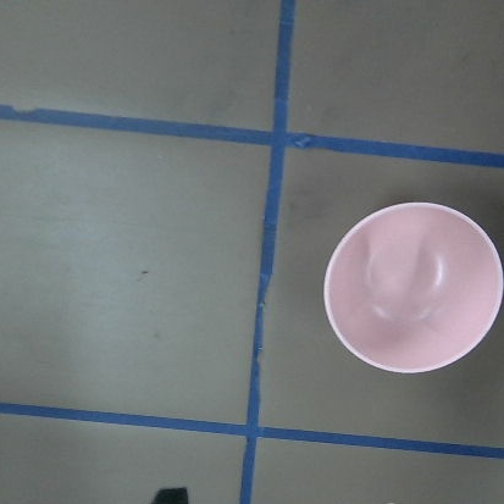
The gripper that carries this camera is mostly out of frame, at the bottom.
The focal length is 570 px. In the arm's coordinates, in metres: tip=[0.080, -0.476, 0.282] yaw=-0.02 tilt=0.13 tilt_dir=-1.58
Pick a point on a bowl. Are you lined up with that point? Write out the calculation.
Bowl: pixel (415, 275)
Spot straight below the gripper: (334, 301)
Gap right in the image ≈ 0.062 m
Gap up in the image ≈ 0.008 m
Image right, in the arm's axes = (cos(yaw), sin(yaw)) = (cos(-0.02), sin(-0.02)) = (1.000, -0.020)
Image up, in the arm's axes = (-sin(yaw), cos(yaw)) = (0.020, 1.000)
Move = gap right * image right + gap up * image up = 0.062 * (1.000, -0.020) + 0.008 * (0.020, 1.000) = (0.062, 0.007) m
Target = tip + move = (0.080, -0.476) + (0.062, 0.007) = (0.142, -0.469) m
Length of the move = sqrt(0.062^2 + 0.007^2) = 0.062 m
Lined up (within 0.02 m)? 0.062 >= 0.02, so no
